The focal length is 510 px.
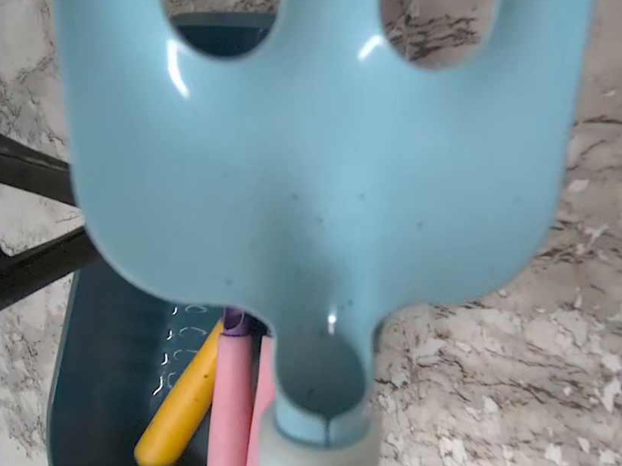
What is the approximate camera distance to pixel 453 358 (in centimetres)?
20.7

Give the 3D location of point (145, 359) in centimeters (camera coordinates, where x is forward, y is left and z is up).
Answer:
(30.6, 10.3, -7.4)

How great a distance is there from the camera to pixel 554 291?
189mm

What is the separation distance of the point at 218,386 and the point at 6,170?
13.9 centimetres

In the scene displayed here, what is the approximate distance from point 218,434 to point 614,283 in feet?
0.574

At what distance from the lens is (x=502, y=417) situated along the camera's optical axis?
0.192 m

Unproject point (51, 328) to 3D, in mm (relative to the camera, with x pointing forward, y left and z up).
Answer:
(411, 216, -75)

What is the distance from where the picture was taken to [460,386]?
0.203 m

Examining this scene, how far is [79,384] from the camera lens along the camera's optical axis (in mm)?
279

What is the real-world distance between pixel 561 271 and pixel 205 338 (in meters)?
0.190

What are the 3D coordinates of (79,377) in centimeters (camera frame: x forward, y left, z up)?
(27.9, 13.2, -7.8)

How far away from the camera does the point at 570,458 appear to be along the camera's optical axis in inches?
6.94

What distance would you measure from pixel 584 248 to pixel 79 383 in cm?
25.9

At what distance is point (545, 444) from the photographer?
181 millimetres

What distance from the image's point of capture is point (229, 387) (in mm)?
237

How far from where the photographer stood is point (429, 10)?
0.238 meters
